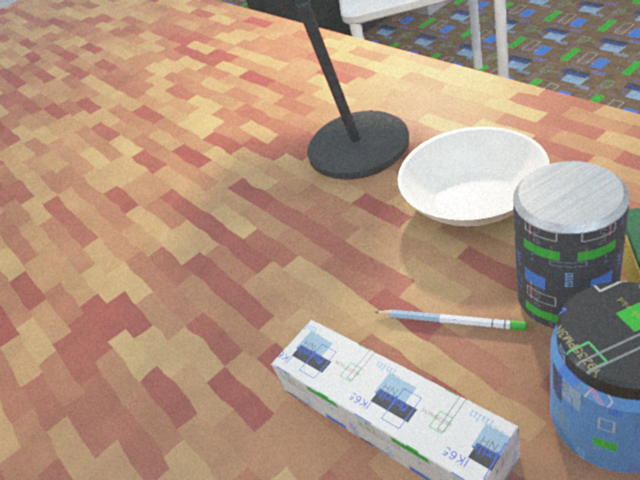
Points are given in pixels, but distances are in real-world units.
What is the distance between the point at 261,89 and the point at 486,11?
6.122ft

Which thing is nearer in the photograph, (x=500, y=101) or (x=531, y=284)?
(x=531, y=284)

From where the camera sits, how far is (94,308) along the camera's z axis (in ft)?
2.034

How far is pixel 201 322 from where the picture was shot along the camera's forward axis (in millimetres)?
569

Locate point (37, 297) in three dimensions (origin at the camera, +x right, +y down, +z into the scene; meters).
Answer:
(-0.300, 0.061, 0.655)

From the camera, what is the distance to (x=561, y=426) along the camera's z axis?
0.393 meters

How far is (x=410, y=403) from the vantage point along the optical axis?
0.413 metres

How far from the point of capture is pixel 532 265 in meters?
0.437

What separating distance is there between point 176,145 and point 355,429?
1.661 ft

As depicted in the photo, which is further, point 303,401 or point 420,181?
point 420,181

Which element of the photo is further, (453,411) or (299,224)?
(299,224)

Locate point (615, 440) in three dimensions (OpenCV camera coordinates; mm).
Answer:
(171, 116, 357)

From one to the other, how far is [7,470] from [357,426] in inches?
11.60

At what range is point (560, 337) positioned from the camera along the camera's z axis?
35.5cm

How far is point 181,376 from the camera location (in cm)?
52.8

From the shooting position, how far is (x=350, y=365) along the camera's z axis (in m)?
0.447

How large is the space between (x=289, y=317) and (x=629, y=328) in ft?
0.932
